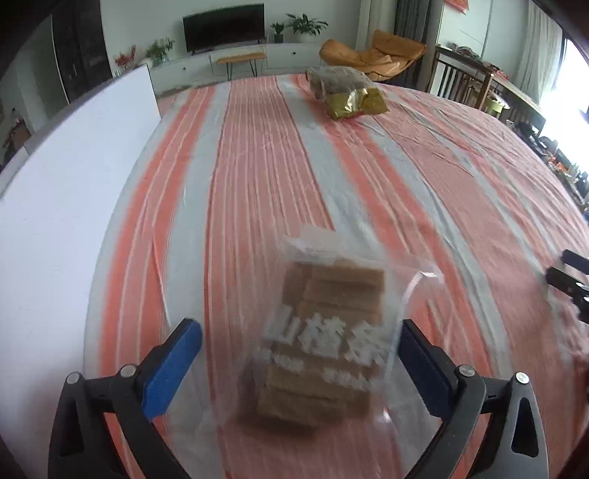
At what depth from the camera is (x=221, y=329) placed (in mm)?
110

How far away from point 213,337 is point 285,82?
40.0 centimetres

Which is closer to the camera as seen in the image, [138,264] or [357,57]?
[138,264]

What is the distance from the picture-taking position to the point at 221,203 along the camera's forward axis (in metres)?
0.162

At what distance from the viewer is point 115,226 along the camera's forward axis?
6.04 inches

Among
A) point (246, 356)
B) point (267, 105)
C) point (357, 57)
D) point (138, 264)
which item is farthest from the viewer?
point (357, 57)

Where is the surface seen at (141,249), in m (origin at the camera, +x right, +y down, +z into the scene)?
(-0.111, 0.005, 0.140)

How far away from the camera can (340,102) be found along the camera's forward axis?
228 millimetres

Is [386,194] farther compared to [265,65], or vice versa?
[265,65]

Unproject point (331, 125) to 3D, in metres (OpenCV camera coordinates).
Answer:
(0.040, -0.125, 0.229)

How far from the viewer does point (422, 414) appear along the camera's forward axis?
0.076 meters

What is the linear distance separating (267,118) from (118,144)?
17.1 cm

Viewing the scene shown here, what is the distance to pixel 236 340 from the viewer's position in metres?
0.107

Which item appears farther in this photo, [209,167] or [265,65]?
[265,65]

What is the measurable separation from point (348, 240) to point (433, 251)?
6.0 centimetres

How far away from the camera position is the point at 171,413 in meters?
0.080

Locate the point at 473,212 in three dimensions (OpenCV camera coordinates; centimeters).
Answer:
(15.7, -2.6, 15.7)

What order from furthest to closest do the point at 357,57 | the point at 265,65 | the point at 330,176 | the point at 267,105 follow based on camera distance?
the point at 265,65
the point at 357,57
the point at 267,105
the point at 330,176

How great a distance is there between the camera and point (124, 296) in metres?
0.118

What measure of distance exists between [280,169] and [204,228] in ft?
0.255

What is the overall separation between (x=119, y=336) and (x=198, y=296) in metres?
0.063

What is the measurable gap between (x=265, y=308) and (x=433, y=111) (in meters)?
0.412

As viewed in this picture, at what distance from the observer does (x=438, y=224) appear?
0.148 metres
